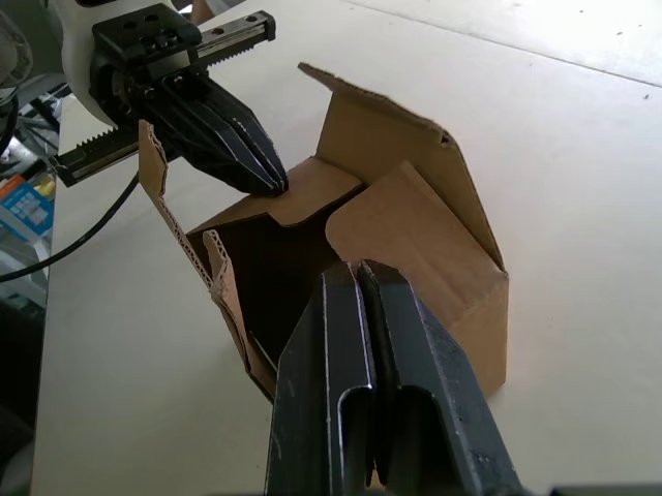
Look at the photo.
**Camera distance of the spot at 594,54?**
24.9 cm

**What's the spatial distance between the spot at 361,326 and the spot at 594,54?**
27.3 cm

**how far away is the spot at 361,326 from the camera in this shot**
6.8 cm

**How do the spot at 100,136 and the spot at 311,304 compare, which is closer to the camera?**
the spot at 311,304

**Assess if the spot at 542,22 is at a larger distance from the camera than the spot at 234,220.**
yes

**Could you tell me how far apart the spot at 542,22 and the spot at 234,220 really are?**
28.5 cm

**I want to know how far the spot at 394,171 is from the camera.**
12.8 cm

